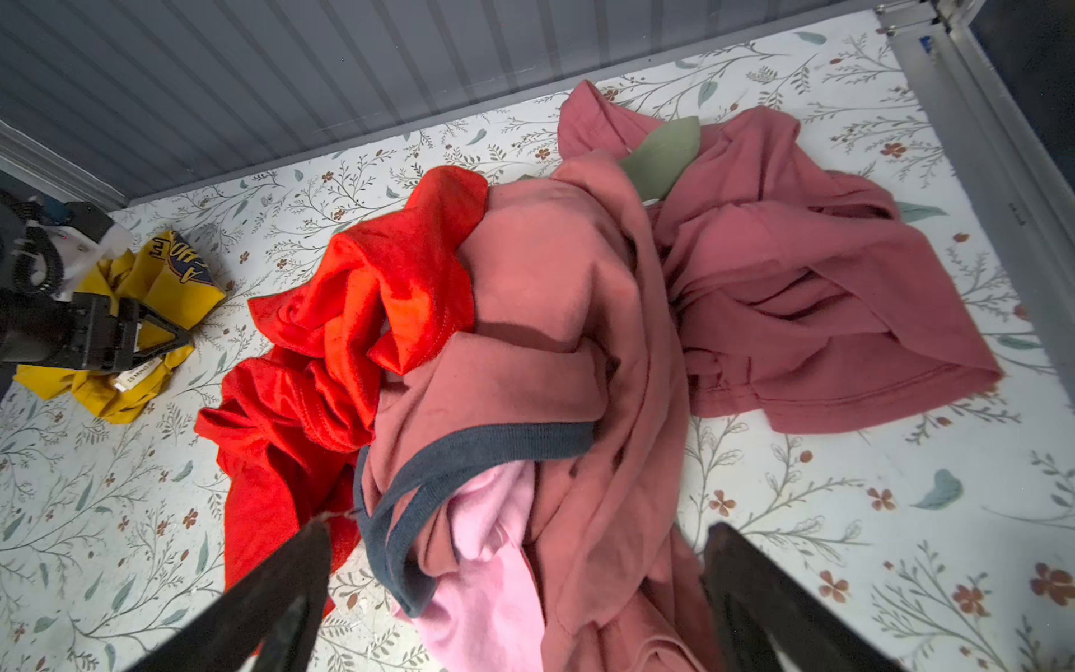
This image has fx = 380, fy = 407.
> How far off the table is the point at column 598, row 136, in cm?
approx. 1.6 centimeters
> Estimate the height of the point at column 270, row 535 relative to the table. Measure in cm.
approx. 8.8 centimeters
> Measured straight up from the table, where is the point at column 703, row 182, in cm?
approx. 5.1 centimeters
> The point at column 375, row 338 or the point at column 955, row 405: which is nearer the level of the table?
the point at column 955, row 405
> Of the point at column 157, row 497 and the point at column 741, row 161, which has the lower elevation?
the point at column 157, row 497
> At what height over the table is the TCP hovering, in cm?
approx. 18.4 centimeters
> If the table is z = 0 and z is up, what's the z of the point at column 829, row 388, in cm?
approx. 1.7 centimeters
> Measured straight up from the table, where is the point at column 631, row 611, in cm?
approx. 4.1 centimeters
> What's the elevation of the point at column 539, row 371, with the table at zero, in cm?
approx. 12.7 centimeters
